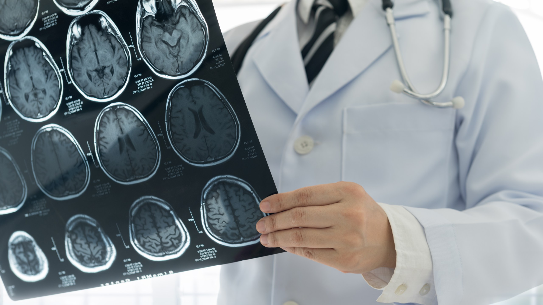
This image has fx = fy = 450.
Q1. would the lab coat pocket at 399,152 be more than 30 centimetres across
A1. No.

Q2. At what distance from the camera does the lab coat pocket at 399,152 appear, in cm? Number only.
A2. 51.3

